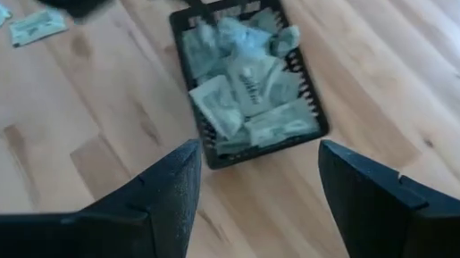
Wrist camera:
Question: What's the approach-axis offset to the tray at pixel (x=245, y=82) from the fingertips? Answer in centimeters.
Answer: 16.9 cm

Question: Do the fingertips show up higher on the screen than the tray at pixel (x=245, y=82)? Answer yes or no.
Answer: no

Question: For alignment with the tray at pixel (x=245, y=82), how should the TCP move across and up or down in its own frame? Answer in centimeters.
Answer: 0.3 cm to the left / 2.6 cm down

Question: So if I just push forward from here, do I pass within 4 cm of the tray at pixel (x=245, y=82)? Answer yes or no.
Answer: yes

